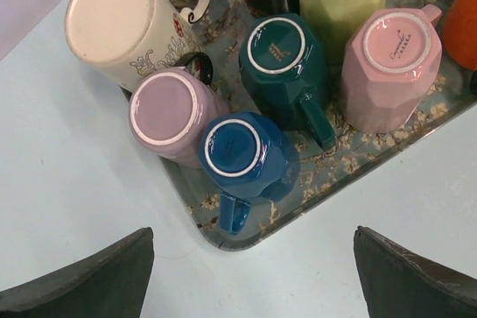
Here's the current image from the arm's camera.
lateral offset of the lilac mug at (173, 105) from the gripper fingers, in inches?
3.0 inches left.
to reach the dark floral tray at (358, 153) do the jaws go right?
yep
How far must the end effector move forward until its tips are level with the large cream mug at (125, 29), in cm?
Estimated 23.3 centimeters.
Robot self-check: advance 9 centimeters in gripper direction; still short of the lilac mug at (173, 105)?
yep
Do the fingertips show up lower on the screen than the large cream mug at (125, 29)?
Yep.
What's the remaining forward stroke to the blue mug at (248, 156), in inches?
About 4.5 inches along the axis.
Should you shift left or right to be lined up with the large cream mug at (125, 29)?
Left, no doubt.
